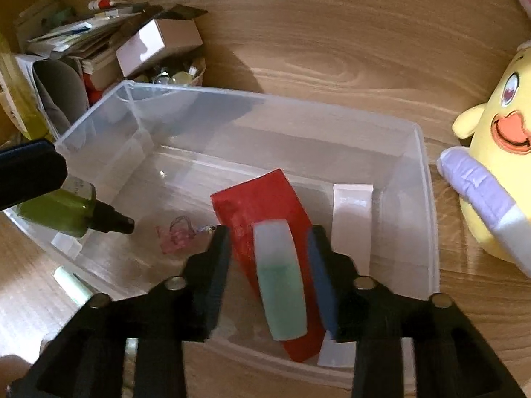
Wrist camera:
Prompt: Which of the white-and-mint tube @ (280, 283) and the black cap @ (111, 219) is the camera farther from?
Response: the black cap

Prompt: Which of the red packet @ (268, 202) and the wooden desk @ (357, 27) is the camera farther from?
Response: the wooden desk

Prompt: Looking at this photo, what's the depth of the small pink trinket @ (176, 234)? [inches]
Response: ~7.4 in

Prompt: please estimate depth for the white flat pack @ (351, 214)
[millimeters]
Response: ~188 mm

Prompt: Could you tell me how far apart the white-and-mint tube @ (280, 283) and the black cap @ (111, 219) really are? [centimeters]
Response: ~12.6 cm

